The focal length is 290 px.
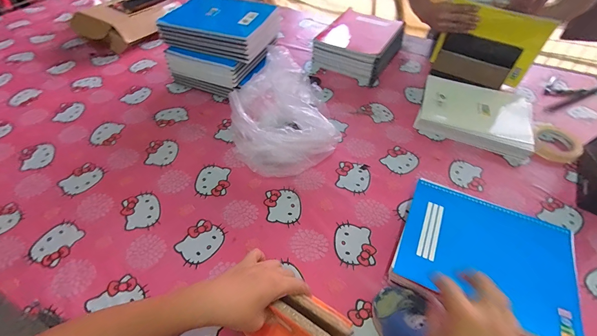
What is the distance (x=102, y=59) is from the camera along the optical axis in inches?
37.89

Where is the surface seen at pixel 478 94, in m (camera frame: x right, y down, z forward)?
(0.481, -0.196, 0.788)

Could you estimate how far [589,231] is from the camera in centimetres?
56.3

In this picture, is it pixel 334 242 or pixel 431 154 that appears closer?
pixel 334 242

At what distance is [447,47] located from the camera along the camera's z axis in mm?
879

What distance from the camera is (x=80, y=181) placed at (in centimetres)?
62.7

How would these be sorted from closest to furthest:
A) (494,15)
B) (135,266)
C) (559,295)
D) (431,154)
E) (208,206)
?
1. (559,295)
2. (135,266)
3. (208,206)
4. (431,154)
5. (494,15)

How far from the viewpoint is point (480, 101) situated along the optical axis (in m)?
0.77

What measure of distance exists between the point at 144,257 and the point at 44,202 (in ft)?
0.87

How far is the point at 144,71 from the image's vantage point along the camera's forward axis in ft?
3.03

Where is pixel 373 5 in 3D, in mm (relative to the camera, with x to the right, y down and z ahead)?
(409, -883, 1600)

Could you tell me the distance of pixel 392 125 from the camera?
2.491 feet

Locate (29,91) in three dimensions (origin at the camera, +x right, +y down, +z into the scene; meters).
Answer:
(-0.759, -0.214, 0.830)

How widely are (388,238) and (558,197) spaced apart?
38.7 cm

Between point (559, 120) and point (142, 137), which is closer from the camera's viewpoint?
point (142, 137)

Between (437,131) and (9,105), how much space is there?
1.14 metres

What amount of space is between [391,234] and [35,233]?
0.66m

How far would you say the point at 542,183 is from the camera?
0.64m

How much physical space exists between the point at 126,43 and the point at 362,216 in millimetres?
943

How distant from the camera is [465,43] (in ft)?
2.79

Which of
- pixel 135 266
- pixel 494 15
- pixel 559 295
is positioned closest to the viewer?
pixel 559 295

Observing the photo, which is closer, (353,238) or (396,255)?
(396,255)

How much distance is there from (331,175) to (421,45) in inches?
29.09
